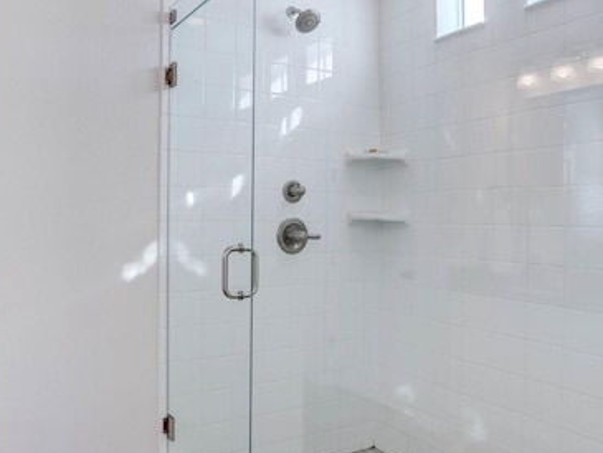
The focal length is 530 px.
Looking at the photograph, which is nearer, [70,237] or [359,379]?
[70,237]

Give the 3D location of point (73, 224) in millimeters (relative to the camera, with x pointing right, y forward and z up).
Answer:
(-872, 1957, 10)

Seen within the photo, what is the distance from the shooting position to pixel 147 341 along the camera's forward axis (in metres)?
2.14

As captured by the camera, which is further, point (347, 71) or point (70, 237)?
point (347, 71)

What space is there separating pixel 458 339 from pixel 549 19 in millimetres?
1305

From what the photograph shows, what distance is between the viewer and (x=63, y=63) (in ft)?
6.32

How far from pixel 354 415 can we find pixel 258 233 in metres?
0.95

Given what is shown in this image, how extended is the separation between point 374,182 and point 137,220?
107cm

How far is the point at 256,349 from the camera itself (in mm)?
2082

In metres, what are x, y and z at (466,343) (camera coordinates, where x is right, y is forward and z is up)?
(0.68, 2.34, -0.49)

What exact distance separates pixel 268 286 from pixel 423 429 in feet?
3.01

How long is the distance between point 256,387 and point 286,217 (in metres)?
0.69

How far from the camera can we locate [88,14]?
1978 mm

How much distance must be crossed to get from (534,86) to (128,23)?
1592 millimetres

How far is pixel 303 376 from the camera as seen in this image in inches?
89.3

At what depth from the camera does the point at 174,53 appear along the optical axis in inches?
84.0

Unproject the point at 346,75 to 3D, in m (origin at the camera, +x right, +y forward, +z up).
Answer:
(0.20, 2.46, 0.69)

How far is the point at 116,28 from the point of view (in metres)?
2.04

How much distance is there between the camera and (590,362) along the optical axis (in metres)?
1.99

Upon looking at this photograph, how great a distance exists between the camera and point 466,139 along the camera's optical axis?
90.8 inches
